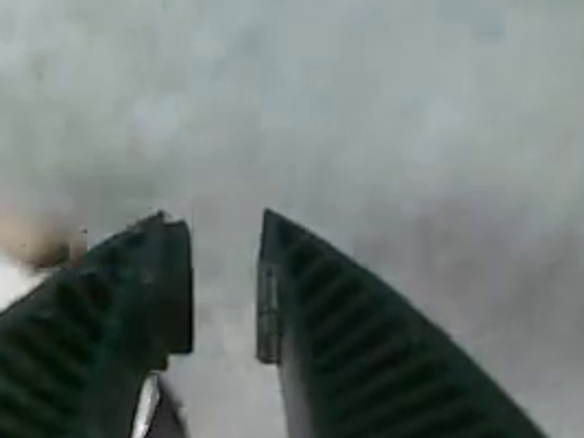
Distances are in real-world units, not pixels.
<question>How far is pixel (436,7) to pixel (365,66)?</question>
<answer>Somewhere around 1.8 cm.</answer>
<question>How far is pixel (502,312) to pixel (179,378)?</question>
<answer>It's about 8.3 cm.</answer>
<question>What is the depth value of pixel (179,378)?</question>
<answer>Roughly 25.4 cm from the viewpoint.</answer>
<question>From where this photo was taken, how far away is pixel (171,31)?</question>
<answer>That's 18.5 cm.</answer>
